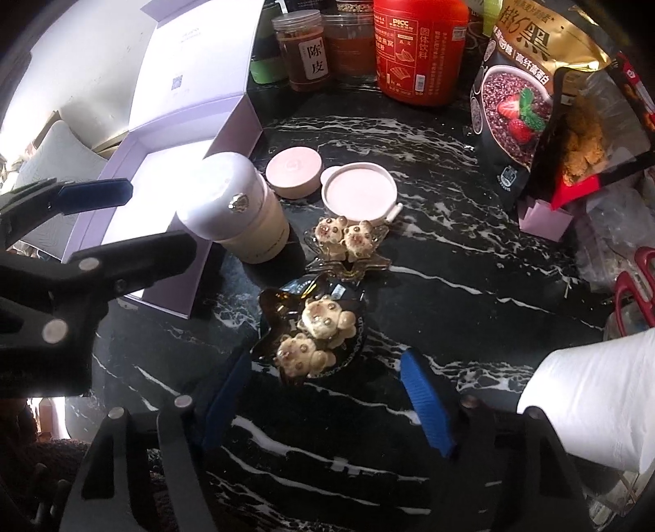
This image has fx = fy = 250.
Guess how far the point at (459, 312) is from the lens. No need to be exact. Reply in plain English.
Depth: 17 centimetres.

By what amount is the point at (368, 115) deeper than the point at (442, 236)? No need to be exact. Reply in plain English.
Depth difference is 5 centimetres.

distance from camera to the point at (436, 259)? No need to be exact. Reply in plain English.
It's 18 centimetres away.

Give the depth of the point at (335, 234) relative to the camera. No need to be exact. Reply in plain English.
I'd say 15 centimetres.

